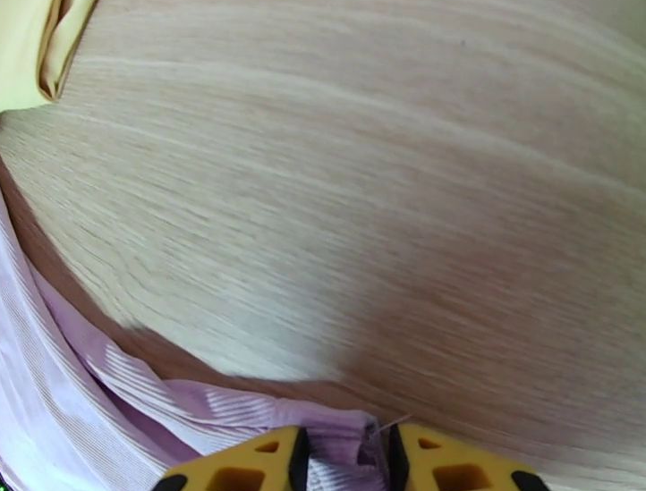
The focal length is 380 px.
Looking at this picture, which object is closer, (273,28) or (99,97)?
(273,28)

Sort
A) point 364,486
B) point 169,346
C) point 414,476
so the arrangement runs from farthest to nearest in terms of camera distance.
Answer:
point 169,346
point 364,486
point 414,476

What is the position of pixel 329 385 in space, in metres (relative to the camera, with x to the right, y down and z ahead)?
(0.002, 0.037, 0.096)

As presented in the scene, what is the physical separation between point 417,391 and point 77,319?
0.133 metres

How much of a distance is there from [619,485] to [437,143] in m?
0.122

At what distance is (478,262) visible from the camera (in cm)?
8.2

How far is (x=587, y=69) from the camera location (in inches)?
2.66

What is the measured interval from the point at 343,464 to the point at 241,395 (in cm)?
3.6

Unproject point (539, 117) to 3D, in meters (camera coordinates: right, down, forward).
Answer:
(0.050, -0.031, 0.074)

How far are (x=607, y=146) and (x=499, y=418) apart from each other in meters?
0.075

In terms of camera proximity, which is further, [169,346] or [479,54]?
[169,346]

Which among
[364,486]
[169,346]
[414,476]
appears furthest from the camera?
[169,346]

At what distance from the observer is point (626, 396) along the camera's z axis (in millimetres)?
70

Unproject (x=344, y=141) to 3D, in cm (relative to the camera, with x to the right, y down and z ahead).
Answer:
(0.5, -2.5, 8.9)

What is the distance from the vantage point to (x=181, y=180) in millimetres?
106

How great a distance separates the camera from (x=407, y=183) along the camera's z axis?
8.6 cm

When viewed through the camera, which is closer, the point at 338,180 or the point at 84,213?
the point at 338,180

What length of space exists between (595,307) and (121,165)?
149mm

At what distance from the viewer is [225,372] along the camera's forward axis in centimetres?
10.7

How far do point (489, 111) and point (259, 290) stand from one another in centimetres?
7.4

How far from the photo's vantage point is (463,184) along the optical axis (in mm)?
82

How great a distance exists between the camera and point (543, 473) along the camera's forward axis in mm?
79

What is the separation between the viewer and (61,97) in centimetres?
12.8
